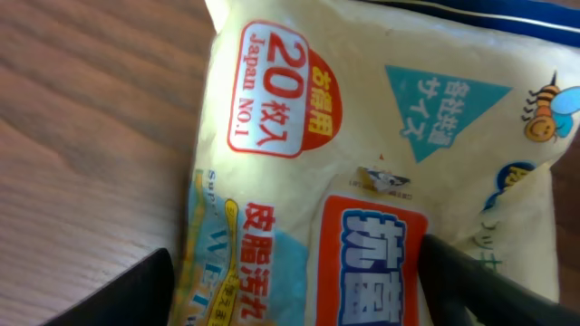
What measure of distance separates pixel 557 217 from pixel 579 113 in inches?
1.93

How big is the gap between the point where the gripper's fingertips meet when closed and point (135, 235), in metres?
0.055

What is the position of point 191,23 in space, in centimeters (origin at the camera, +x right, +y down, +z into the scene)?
(-3.5, -5.1, 10.8)

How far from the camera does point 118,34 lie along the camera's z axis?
10.5 centimetres

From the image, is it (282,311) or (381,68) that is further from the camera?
(381,68)

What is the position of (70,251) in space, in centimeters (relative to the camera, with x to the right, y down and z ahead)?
(-7.5, 3.1, 10.0)

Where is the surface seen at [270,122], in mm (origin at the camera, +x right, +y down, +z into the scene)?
(-4, -10, 74)

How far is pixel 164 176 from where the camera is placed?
10.5cm

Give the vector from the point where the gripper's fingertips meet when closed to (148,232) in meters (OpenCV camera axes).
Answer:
(-0.049, -0.010, 0.009)

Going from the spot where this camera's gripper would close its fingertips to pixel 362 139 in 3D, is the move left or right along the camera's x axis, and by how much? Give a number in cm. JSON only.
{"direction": "right", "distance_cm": 2.2}

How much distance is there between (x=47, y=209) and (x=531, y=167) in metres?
0.167

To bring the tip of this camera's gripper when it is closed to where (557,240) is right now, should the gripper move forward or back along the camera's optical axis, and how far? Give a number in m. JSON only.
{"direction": "forward", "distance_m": 0.025}

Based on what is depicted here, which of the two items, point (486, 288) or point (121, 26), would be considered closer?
point (486, 288)

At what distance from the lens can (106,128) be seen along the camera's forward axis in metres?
0.103

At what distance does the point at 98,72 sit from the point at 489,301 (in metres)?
0.133

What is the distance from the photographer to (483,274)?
2.64 inches

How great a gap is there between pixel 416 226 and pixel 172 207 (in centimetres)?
8.1

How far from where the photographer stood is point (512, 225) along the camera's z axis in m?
0.099

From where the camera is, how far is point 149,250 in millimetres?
103

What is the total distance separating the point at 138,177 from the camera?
0.340ft

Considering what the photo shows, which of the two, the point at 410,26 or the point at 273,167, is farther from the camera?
the point at 410,26

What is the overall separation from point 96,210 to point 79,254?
0.052ft

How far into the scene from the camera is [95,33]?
104mm

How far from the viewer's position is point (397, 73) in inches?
3.69

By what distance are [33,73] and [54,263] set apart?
66 mm
